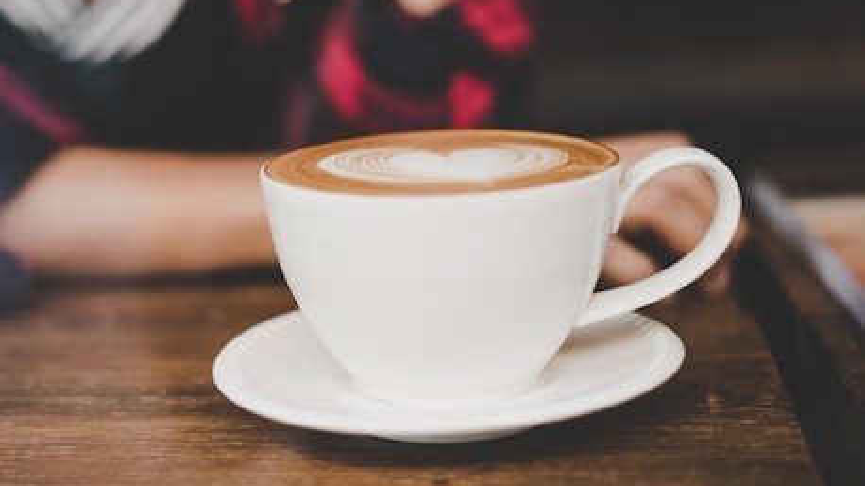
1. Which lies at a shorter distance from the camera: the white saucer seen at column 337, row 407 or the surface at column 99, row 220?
The white saucer seen at column 337, row 407
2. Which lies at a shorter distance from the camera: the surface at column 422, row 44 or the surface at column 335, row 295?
The surface at column 335, row 295
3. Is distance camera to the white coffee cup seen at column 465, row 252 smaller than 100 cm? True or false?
True
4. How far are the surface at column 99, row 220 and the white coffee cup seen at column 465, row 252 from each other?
Around 30.9 cm
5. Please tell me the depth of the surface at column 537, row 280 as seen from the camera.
Around 53.4 cm
